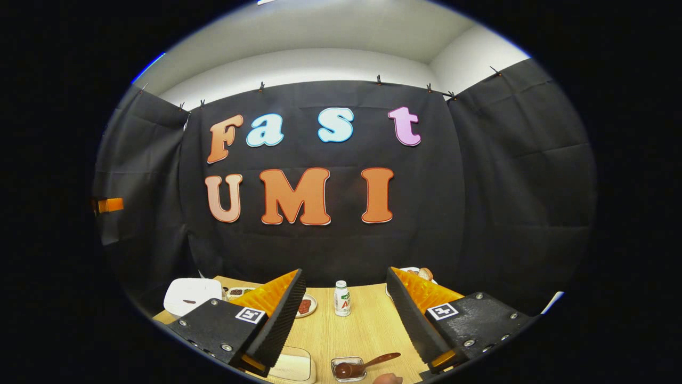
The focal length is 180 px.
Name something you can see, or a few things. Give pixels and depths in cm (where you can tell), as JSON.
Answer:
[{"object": "small glass dish", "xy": [337, 361]}, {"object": "small white bottle", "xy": [342, 298], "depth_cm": 47.8}, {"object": "tray", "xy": [239, 291], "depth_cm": 60.3}, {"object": "brown spoon", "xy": [373, 362]}, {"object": "rice cooker", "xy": [192, 295]}, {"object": "holder", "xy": [424, 274]}]

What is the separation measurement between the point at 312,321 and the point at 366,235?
0.51 m

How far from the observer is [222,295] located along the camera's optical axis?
353 mm

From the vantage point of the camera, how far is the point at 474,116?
699 millimetres

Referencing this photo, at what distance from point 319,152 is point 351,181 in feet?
0.74

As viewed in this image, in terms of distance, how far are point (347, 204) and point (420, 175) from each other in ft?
1.39

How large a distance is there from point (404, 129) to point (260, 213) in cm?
92.7

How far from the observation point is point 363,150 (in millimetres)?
823

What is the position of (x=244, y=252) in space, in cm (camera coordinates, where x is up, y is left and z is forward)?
(-36.4, 55.8, 80.7)

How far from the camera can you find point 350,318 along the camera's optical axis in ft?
1.57

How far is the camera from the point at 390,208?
81.4 cm

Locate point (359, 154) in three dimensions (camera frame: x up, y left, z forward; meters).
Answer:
(0.228, -0.081, 0.821)

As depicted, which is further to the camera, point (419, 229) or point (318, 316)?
point (419, 229)

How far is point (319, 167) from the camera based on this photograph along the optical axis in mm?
808

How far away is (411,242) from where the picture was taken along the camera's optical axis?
31.89 inches

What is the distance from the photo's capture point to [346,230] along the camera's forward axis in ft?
2.64

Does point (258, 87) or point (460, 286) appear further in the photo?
point (258, 87)

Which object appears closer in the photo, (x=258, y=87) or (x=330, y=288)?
(x=330, y=288)
